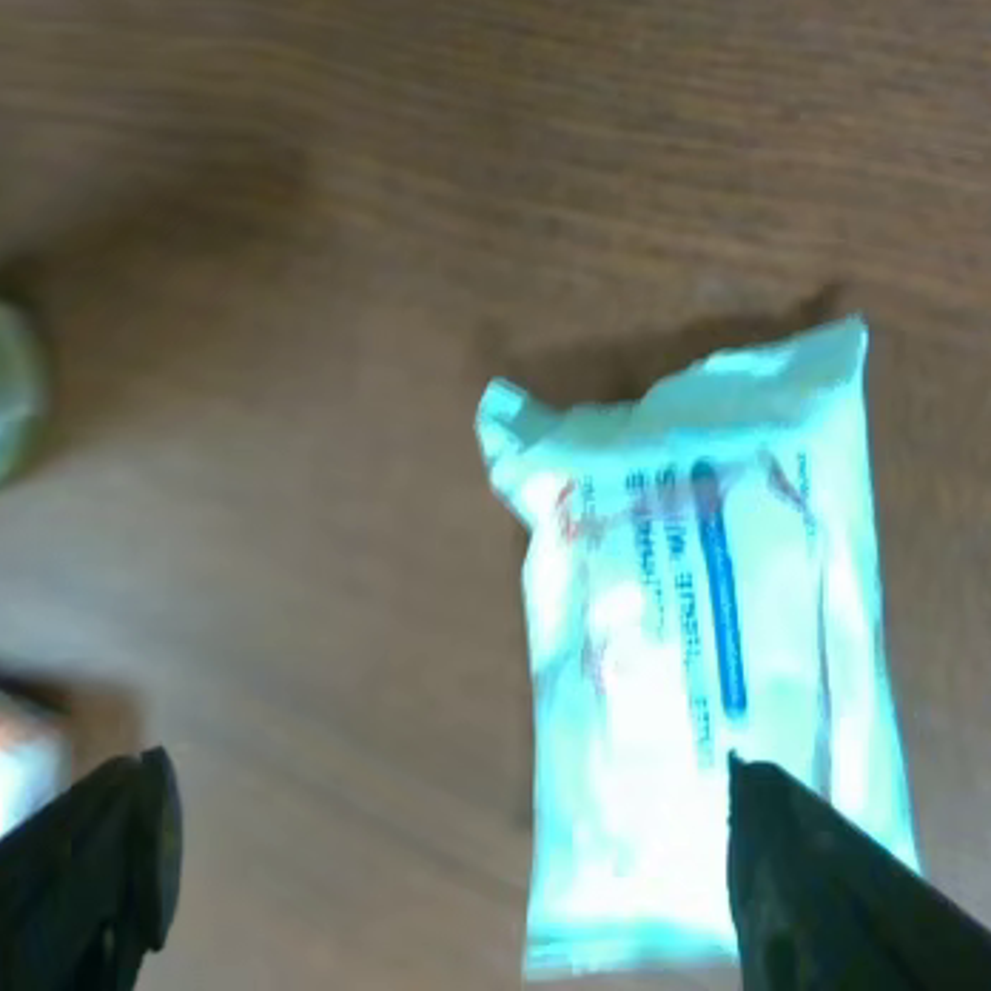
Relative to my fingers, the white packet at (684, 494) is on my right.
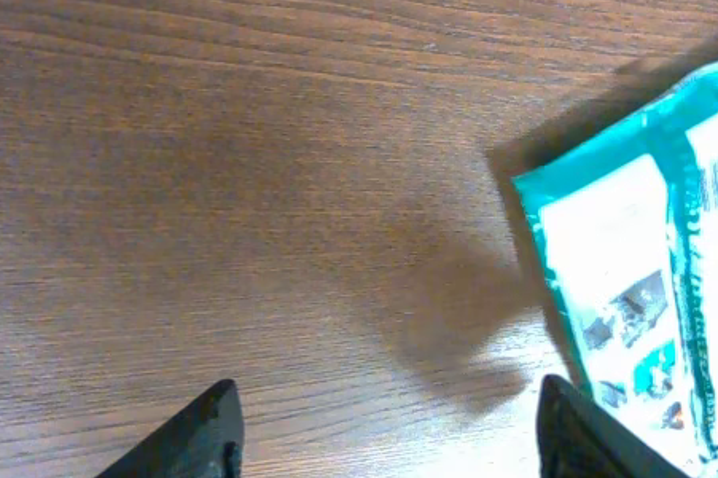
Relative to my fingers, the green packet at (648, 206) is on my right.
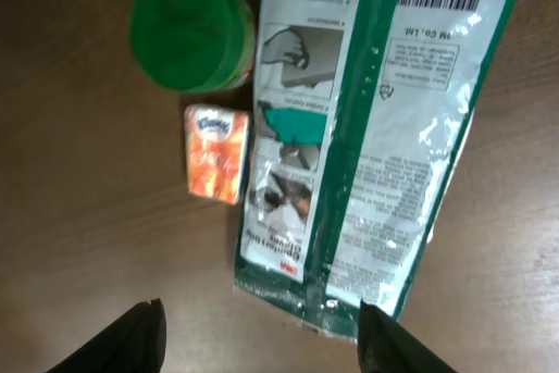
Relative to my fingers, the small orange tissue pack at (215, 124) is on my left.
